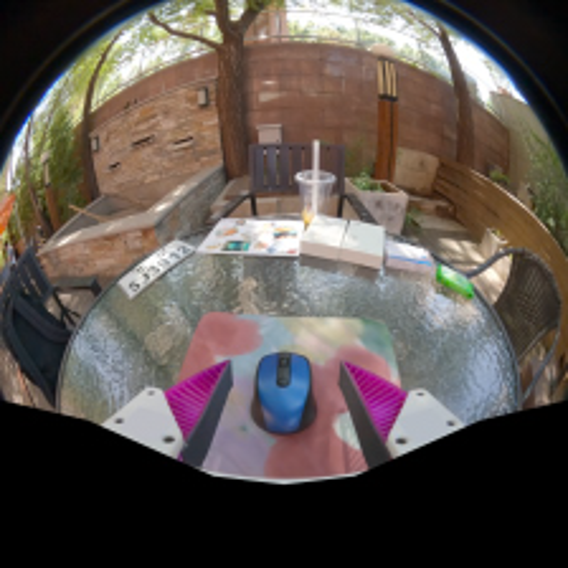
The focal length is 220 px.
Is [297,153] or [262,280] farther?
[297,153]

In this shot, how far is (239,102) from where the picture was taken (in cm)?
209.9

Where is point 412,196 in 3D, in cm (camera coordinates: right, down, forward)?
(174.4, -118.7, 249.8)

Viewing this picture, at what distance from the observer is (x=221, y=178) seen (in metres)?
2.61

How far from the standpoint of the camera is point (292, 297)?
32.1 centimetres

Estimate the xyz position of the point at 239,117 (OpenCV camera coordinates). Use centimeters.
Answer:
(-58.4, -215.7, 224.6)

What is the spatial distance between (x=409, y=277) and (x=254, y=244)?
0.977 feet

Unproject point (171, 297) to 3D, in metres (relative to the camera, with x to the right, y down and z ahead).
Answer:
(-0.183, 0.024, 0.326)

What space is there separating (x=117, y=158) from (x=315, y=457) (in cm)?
422.4

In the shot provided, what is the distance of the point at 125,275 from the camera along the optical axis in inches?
14.89

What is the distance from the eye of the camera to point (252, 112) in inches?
92.85

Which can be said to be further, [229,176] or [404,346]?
[229,176]

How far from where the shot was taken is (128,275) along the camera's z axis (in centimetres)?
37.5

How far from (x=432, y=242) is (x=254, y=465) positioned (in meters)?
2.39

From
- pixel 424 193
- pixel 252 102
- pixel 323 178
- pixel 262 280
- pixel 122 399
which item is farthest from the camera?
pixel 424 193

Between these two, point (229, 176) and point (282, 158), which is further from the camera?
point (229, 176)

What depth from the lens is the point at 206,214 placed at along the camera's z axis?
7.285ft

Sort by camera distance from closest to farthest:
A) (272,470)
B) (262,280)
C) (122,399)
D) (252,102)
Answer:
1. (272,470)
2. (122,399)
3. (262,280)
4. (252,102)

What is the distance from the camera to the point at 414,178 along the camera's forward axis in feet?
8.77

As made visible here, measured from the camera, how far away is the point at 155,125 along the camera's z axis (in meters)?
2.14

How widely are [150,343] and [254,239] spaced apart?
285 mm

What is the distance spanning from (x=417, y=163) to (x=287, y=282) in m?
3.44

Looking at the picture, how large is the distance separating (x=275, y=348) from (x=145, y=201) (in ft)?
12.47
